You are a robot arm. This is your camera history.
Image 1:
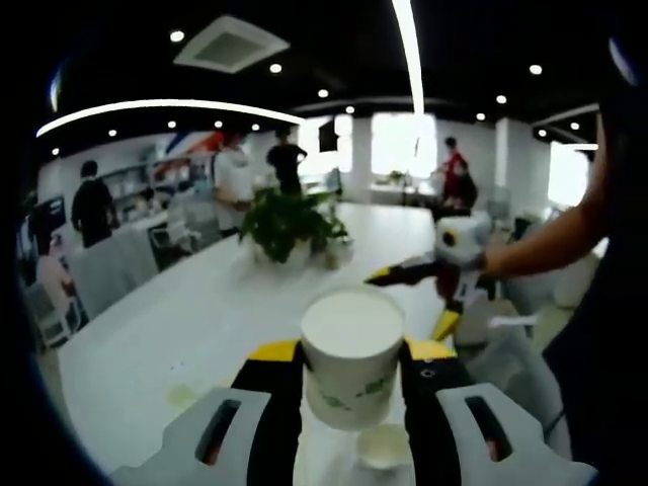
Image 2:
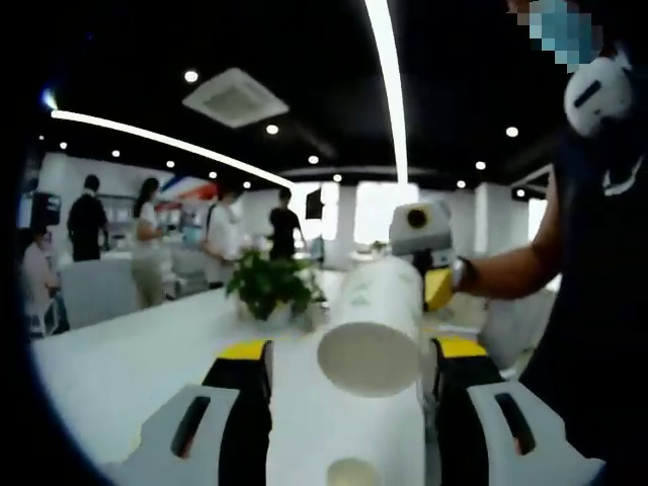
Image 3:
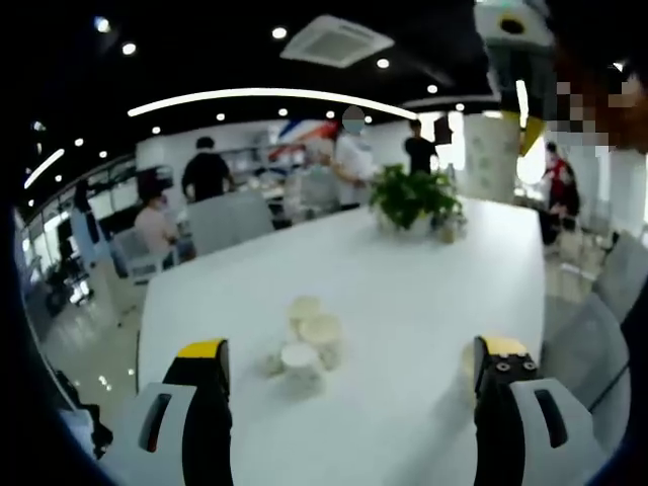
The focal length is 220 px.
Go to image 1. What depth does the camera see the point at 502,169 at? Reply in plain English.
It's roughly 359.2 centimeters from the lens.
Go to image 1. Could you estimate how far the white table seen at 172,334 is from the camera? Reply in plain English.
That's 43.1 centimeters.
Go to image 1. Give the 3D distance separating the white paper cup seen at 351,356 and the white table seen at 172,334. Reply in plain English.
63.6 centimeters
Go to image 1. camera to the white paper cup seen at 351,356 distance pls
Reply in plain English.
The white paper cup seen at 351,356 sits about 8.1 centimeters away.
